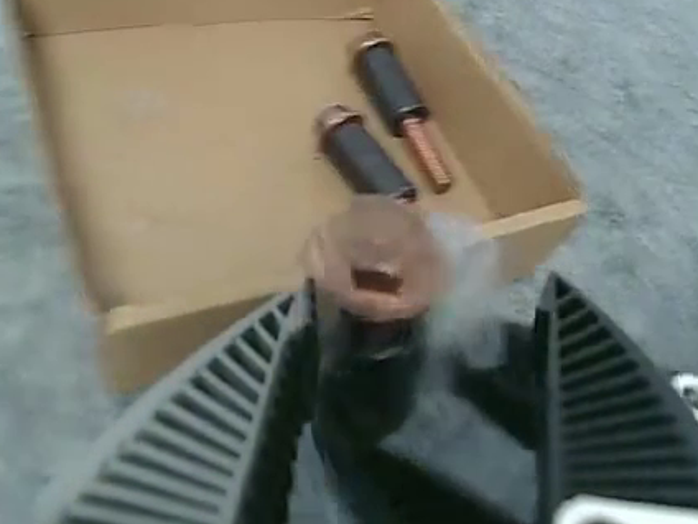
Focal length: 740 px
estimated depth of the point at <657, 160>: 317 millimetres.
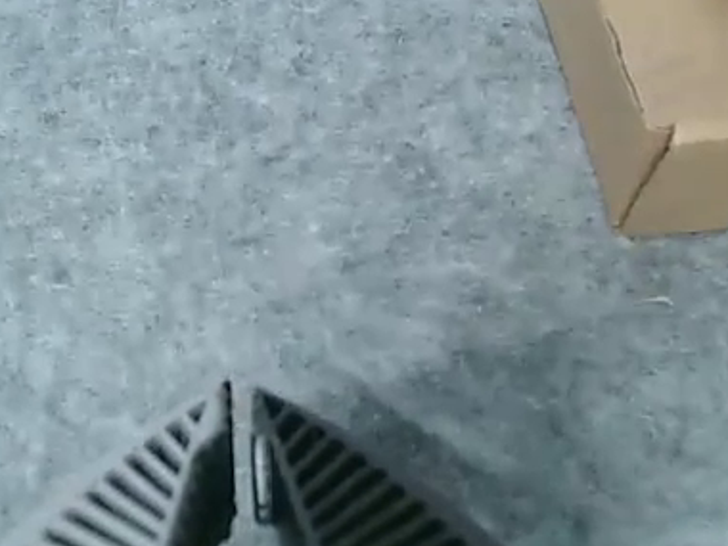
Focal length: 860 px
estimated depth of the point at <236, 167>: 228 millimetres.
